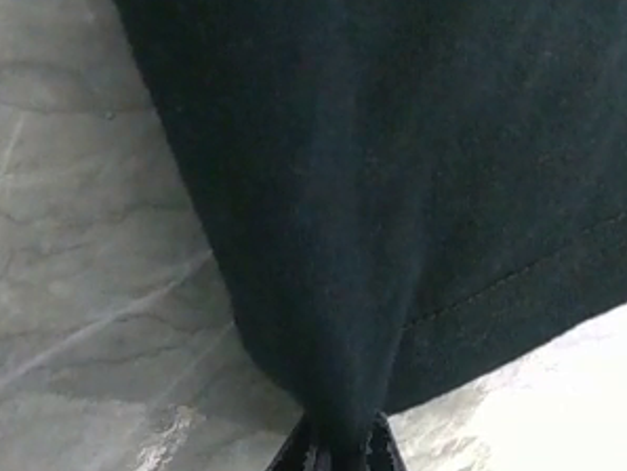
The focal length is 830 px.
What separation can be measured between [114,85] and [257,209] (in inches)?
1.01

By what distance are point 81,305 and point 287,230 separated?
2.9cm

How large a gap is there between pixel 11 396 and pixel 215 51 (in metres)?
0.05

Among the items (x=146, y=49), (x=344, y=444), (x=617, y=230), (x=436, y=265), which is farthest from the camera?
(x=617, y=230)

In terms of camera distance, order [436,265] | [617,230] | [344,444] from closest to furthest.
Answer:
[344,444], [436,265], [617,230]

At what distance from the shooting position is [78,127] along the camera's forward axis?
3.73 inches

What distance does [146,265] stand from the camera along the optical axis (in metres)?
0.11

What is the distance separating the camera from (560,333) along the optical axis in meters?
0.17

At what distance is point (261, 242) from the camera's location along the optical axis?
4.51 inches

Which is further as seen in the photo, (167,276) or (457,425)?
(457,425)

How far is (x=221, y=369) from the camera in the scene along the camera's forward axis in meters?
0.13

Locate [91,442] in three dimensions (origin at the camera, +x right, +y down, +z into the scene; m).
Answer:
(-0.033, 0.031, 0.123)

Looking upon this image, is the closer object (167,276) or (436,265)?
(167,276)

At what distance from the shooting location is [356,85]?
0.11 meters

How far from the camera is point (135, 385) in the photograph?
12.1 cm

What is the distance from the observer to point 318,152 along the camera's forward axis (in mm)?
110

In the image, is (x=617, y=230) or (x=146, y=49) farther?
(x=617, y=230)

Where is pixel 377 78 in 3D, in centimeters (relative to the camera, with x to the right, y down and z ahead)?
(0.9, -2.1, 11.3)

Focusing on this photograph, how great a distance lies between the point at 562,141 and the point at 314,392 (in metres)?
0.06

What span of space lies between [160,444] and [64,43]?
0.224ft

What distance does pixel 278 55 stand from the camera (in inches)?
3.92

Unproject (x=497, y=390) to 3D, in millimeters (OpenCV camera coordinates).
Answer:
(40, 34, 175)

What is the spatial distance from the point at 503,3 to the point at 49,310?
72 mm
